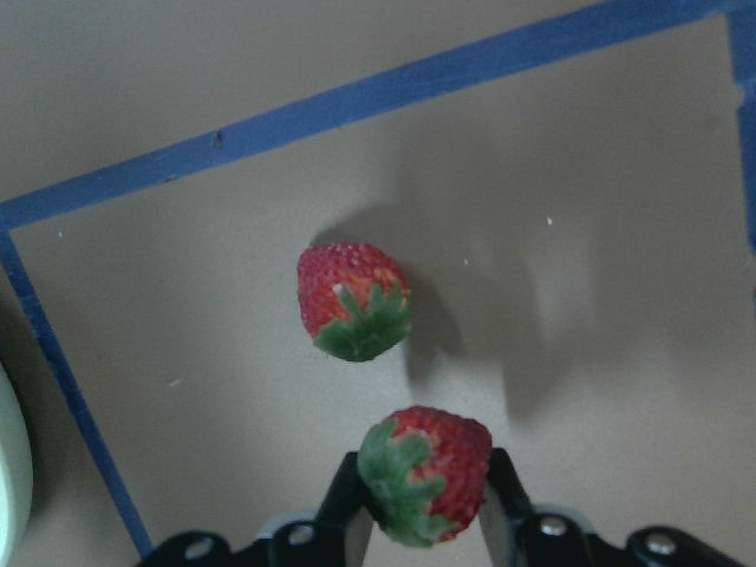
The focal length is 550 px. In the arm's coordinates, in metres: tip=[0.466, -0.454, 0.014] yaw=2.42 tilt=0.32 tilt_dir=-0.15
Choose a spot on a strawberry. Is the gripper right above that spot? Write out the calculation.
Strawberry: at (423, 457)
Going straight down, the gripper lands at: (433, 445)
Gap right in the image ≈ 0.007 m
Gap up in the image ≈ 0.029 m (measured in the arm's xy plane; from this camera angle, the point appears below the landing spot)
Image right, in the arm's axes = (cos(yaw), sin(yaw)) = (cos(2.42), sin(2.42)) = (-0.751, 0.661)
Image up, in the arm's axes = (-sin(yaw), cos(yaw)) = (-0.661, -0.751)
Move = gap right × image right + gap up × image up = 0.007 × (-0.751, 0.661) + 0.029 × (-0.661, -0.751) = (-0.024, -0.017) m
Target = tip + move = (0.466, -0.454) + (-0.024, -0.017) = (0.442, -0.471) m
Distance to move = √((-0.024)² + (-0.017)²) = 0.029 m
Lined up (within 0.02 m)? 0.029 ≥ 0.02, so no
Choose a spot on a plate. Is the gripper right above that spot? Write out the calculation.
Plate: at (14, 440)
Going straight down, the gripper lands at: (433, 445)
Gap right in the image ≈ -0.151 m
Gap up in the image ≈ -0.006 m
Image right, in the arm's axes = (cos(yaw), sin(yaw)) = (cos(2.42), sin(2.42)) = (-0.751, 0.661)
Image up, in the arm's axes = (-sin(yaw), cos(yaw)) = (-0.661, -0.751)
Move = gap right × image right + gap up × image up = -0.151 × (-0.751, 0.661) + (-0.006) × (-0.661, -0.751) = (0.117, -0.095) m
Target = tip + move = (0.466, -0.454) + (0.117, -0.095) = (0.583, -0.549) m
Distance to move = √(0.117² + (-0.095)²) = 0.151 m
Lined up (within 0.02 m)? 0.151 ≥ 0.02, so no
